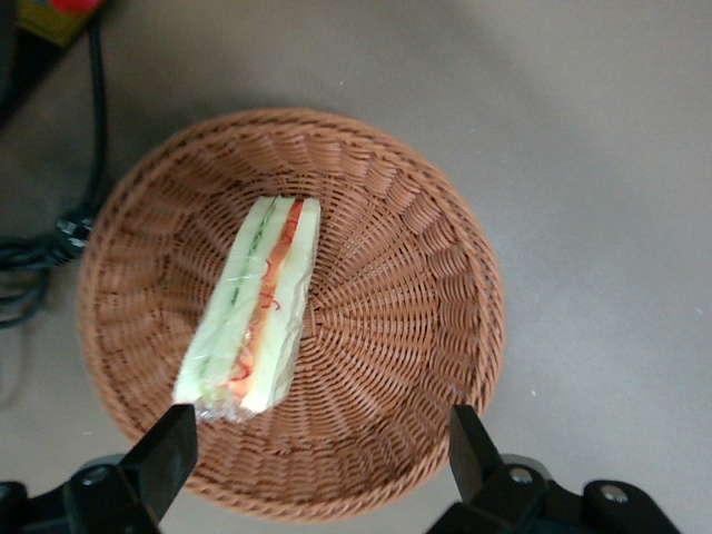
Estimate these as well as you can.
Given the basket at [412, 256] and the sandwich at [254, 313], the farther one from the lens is the basket.
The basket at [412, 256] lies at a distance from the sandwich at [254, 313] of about 13 cm.
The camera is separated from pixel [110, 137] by 33 cm.
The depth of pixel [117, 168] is 33 cm.
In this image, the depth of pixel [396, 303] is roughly 33 cm.
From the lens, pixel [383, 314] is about 33 cm away.
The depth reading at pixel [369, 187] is 31 cm.
